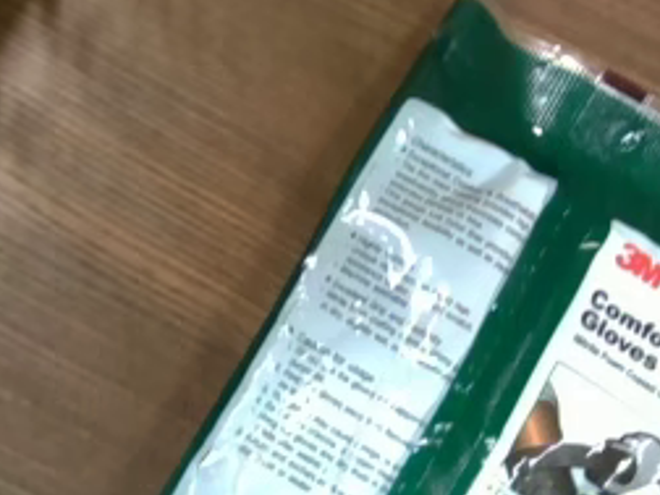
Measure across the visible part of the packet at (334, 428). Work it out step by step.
Real span ≈ 5.2 cm
Edge pixels: (235, 371), (398, 466)
Span in the image = √((398 − 235)² + (466 − 371)²) = 189 px
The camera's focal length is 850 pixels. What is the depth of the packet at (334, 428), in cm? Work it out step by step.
Depth = focal length × real span / span in the image = 850 × 5.2 / 189 = 23.4 cm
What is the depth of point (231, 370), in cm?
25.6
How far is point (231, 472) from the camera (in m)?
0.236
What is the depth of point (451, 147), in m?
0.252
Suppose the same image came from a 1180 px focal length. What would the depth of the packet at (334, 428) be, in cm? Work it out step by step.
Depth = focal length × real span / span in the image = 1180 × 5.2 / 189 = 32.5 cm
